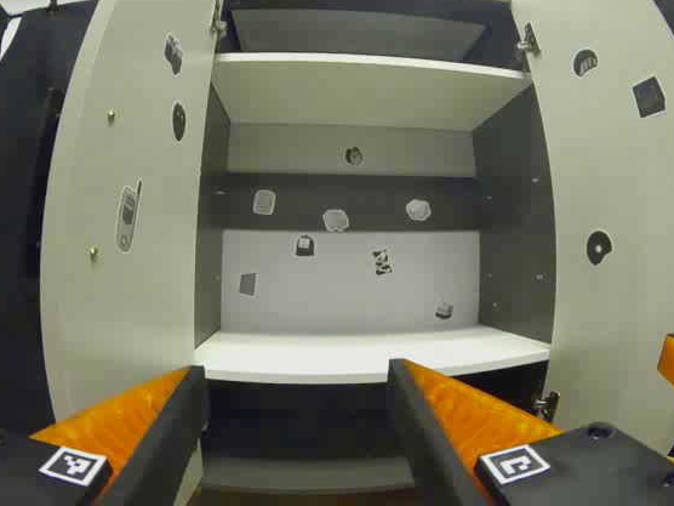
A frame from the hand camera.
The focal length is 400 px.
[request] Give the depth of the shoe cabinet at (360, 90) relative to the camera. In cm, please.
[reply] 61.2 cm
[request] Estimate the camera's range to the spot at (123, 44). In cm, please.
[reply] 21.3 cm
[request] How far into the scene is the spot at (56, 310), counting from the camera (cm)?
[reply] 17.8 cm
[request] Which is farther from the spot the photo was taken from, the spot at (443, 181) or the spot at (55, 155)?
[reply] the spot at (443, 181)
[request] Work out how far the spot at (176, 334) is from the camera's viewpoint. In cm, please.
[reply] 40.2 cm
